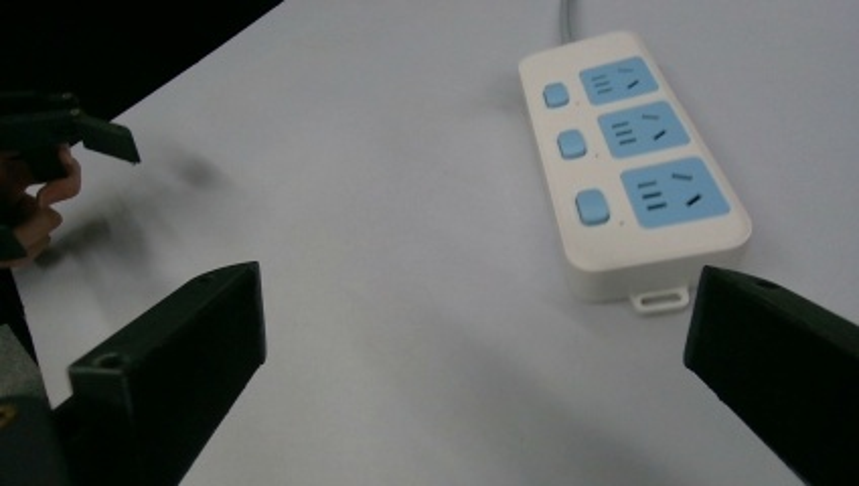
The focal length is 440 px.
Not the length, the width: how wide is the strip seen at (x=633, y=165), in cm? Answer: 7.1cm
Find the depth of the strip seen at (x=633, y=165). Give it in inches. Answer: Close to 7.9in.
